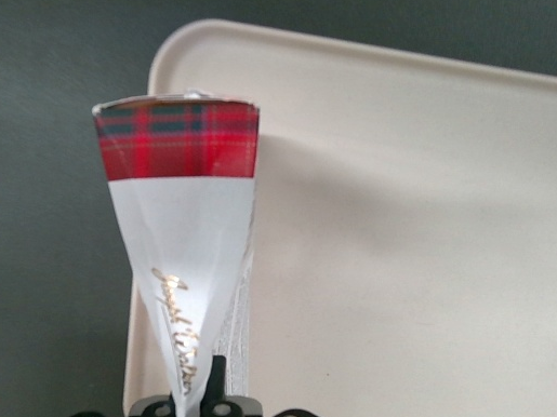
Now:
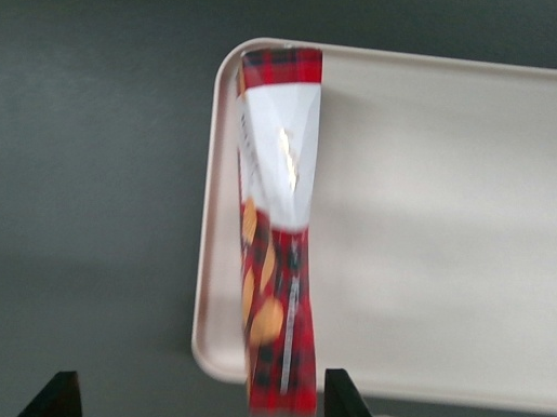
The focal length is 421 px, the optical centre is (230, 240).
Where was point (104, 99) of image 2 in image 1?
out of view
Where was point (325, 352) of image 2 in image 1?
hidden
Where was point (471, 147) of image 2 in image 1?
[471, 172]
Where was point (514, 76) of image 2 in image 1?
[527, 86]
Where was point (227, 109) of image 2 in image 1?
hidden
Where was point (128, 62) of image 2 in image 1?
[30, 43]
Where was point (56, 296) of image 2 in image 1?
out of view
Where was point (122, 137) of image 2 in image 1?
[25, 146]
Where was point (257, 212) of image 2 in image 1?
moved
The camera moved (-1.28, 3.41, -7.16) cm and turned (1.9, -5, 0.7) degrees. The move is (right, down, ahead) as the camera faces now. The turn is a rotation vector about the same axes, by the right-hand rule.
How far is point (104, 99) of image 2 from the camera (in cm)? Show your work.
In image 1: out of view, so can't triangulate
Depth ≈ 30.9 cm
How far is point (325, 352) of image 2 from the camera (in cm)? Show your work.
In image 1: hidden, so can't triangulate
Depth ≈ 34.8 cm
